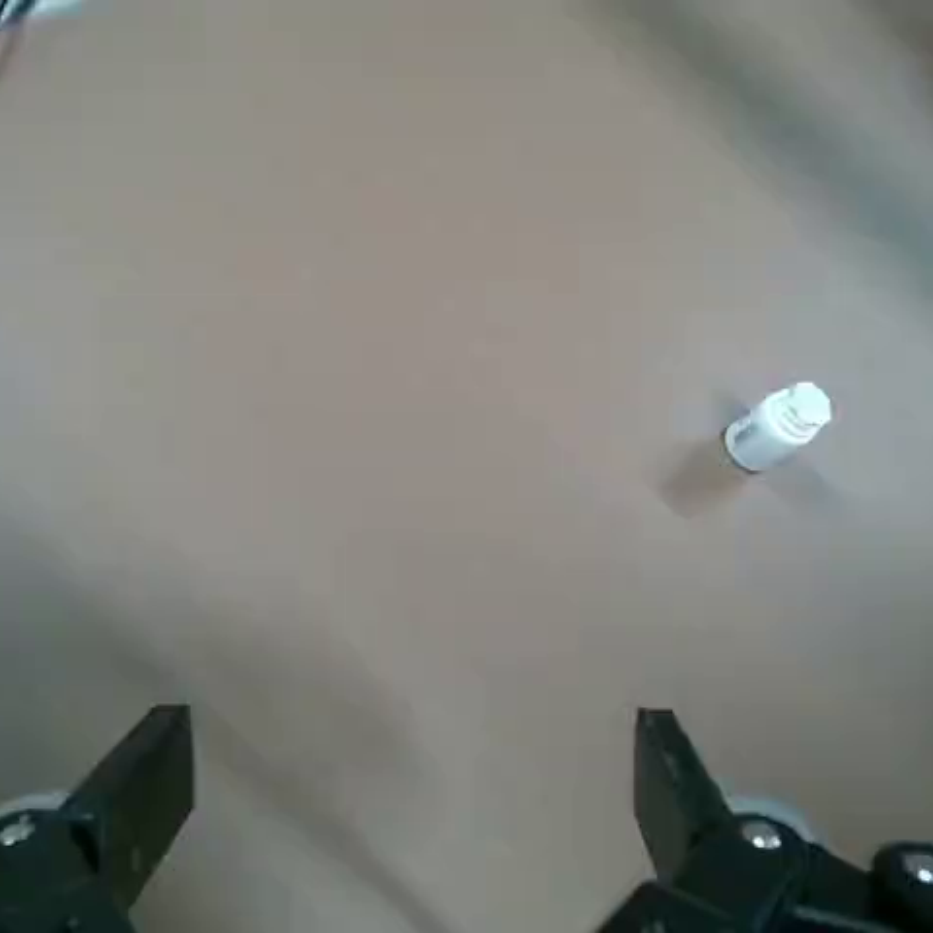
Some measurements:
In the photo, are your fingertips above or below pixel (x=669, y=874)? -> above
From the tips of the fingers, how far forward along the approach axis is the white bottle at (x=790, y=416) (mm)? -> about 267mm
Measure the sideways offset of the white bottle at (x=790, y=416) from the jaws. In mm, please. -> right 185mm
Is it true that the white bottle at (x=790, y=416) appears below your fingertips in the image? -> no
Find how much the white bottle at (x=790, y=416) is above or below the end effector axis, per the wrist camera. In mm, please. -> up 51mm
